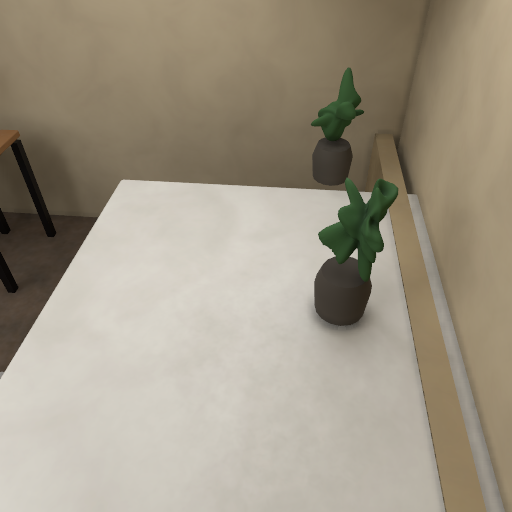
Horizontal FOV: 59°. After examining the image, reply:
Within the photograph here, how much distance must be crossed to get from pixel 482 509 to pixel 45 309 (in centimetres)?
152.1

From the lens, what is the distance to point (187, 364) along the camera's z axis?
1.500 metres

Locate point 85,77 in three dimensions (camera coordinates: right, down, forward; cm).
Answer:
(-99.2, -103.9, 265.0)

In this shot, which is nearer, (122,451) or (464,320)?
(122,451)

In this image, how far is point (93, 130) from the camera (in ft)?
9.430

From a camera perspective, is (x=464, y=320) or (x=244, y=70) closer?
(x=464, y=320)

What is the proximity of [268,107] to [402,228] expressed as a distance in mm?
1137

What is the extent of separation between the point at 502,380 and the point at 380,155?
5.091 ft

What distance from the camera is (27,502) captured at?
3.889 ft

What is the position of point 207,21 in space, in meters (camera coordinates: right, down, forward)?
(-0.253, -1.225, 2.378)

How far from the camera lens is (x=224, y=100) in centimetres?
265.2

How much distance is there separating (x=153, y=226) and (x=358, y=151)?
1399 mm

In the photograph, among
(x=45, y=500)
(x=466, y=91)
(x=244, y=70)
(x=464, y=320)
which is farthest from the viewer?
(x=244, y=70)

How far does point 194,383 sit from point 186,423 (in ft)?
0.445

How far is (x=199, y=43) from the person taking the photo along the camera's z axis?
8.055 ft

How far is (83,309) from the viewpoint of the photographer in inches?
66.33

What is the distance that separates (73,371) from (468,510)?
1.210m

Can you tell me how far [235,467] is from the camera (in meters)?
1.248

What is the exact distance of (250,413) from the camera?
1.367 meters

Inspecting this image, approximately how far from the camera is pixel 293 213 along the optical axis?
2.118 m

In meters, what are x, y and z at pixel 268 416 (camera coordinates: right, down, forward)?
(0.037, 0.479, 1.359)

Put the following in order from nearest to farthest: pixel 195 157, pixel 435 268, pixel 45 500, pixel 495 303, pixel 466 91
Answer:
pixel 45 500, pixel 495 303, pixel 466 91, pixel 435 268, pixel 195 157

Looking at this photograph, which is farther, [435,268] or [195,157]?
[195,157]
